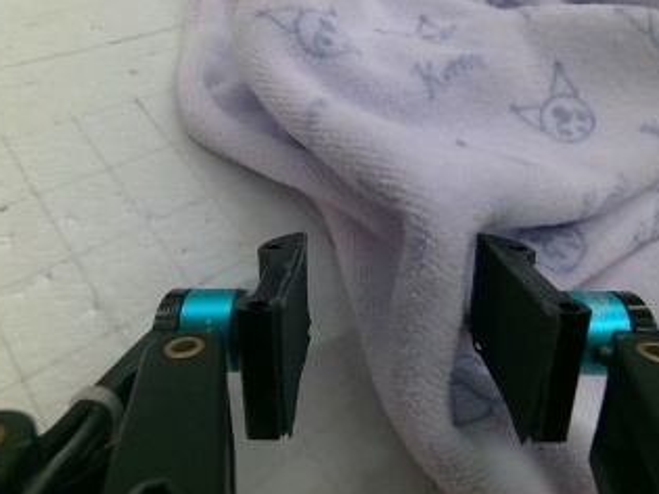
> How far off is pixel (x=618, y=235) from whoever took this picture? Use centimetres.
Roughly 12.8 centimetres
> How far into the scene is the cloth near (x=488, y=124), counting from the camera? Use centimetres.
Roughly 14.0 centimetres
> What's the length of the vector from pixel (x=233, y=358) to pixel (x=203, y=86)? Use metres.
Roughly 0.098 metres
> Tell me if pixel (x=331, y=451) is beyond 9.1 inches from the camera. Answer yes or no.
No
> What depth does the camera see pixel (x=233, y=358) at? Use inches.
Roughly 3.0 inches
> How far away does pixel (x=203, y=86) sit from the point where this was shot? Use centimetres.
Roughly 14.3 centimetres
